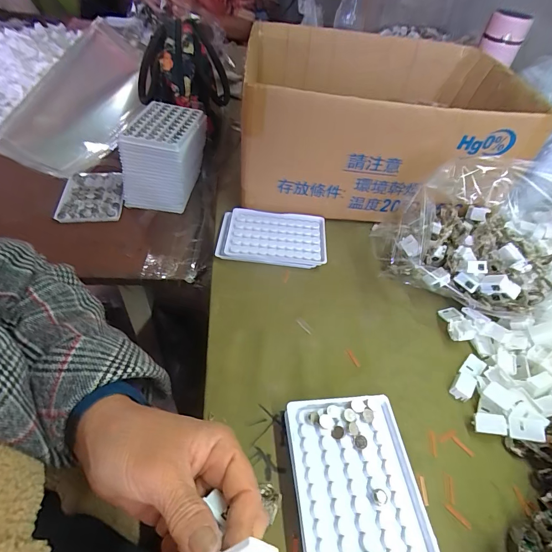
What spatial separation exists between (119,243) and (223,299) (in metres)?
0.21

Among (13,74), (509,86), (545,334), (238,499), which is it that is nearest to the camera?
(238,499)

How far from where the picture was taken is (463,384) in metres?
0.34

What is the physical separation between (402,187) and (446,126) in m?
0.09

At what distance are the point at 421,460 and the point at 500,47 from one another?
0.65m

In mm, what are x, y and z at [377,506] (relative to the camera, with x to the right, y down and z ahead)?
(77, 174, 254)

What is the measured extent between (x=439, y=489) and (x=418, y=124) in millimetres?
373

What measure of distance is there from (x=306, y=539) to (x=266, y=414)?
9.9 centimetres

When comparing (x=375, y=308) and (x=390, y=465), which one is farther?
(x=375, y=308)

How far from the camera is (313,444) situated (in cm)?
28.2

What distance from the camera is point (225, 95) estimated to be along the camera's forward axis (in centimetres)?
75.1

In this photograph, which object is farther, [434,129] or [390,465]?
[434,129]

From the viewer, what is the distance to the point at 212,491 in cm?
21.1

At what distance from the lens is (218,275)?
0.43 m

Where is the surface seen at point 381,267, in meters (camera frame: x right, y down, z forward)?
(0.136, -0.010, 0.446)

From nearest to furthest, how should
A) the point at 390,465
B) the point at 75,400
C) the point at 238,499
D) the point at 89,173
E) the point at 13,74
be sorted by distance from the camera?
the point at 238,499, the point at 75,400, the point at 390,465, the point at 89,173, the point at 13,74

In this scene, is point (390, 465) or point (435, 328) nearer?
point (390, 465)

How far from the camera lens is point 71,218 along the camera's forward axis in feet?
1.73

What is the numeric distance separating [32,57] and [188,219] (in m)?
0.54

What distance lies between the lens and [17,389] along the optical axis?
0.21 m

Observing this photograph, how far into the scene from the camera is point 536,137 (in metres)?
0.43

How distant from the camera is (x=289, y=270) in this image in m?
0.44

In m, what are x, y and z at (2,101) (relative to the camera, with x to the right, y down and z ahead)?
(-0.543, -0.345, 0.710)
